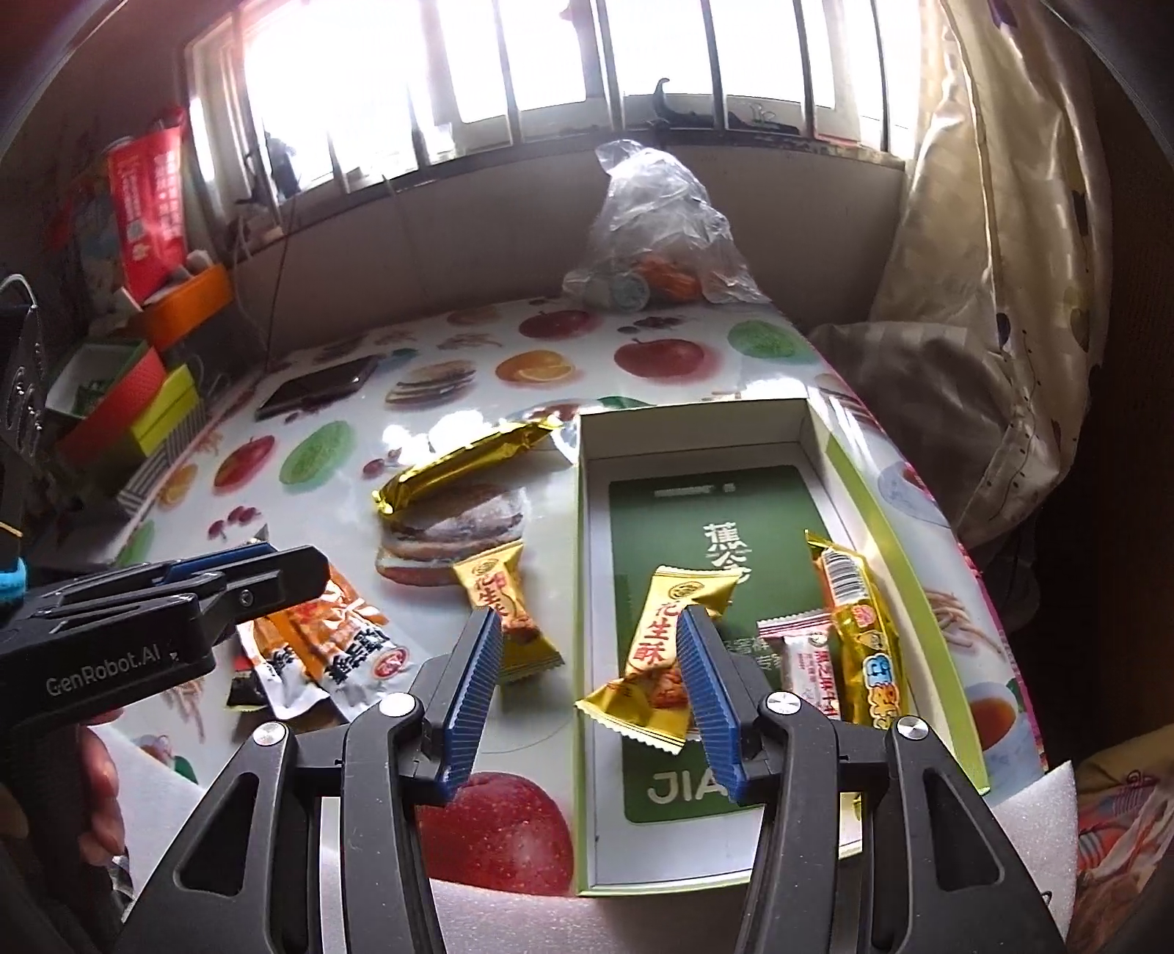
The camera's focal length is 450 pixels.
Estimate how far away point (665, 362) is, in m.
0.388
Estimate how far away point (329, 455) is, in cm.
35.5
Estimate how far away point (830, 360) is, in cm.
56.4
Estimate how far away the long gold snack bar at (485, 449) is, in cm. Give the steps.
Actual size ~ 13.6 cm
Opposite edges: (376, 503), (553, 417)
Apparent size = sqrt((553 - 376)**2 + (503 - 417)**2) = 197 px
Depth = focal length * actual size / apparent size = 450 * 13.6 / 197 = 31.1 cm
